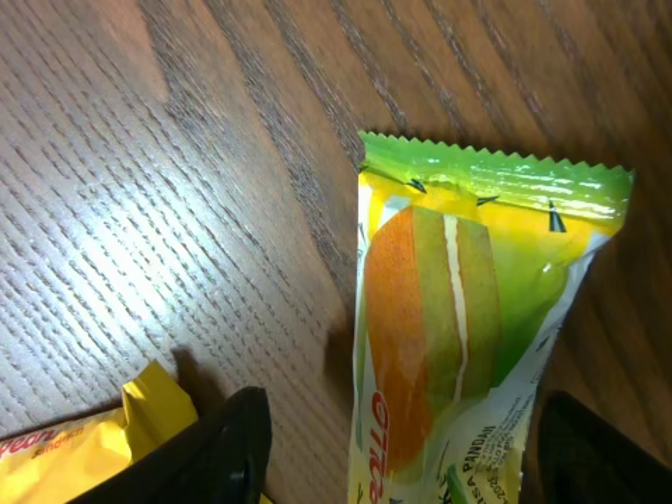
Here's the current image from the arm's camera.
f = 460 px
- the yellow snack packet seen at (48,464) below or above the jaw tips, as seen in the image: below
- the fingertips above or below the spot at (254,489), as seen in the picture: above
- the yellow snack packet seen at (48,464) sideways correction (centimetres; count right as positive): -8.0
